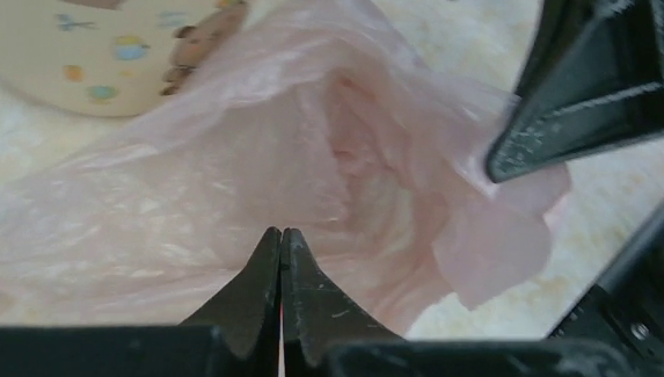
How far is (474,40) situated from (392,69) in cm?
32.7

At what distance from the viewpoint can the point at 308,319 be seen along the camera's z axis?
82 millimetres

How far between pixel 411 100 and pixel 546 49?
0.223ft

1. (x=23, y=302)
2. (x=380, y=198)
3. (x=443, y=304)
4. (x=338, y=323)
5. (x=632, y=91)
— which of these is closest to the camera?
(x=338, y=323)

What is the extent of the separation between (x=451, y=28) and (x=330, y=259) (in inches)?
12.75

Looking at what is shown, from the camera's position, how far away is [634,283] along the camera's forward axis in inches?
19.90

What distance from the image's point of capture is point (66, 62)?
0.273 m

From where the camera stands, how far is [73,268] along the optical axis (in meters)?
0.308

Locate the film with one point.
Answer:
[247,165]

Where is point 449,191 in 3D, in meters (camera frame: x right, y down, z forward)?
(0.062, 0.002, 0.275)

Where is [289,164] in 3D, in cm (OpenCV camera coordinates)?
(-3.3, -1.8, 37.6)

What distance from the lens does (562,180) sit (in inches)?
9.74

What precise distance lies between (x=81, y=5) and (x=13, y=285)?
17.7 cm

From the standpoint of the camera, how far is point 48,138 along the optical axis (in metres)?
0.331

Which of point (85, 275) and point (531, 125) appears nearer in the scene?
point (531, 125)

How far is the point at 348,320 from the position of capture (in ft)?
0.274

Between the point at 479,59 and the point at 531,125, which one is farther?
the point at 479,59

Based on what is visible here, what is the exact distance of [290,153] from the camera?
1.236 feet
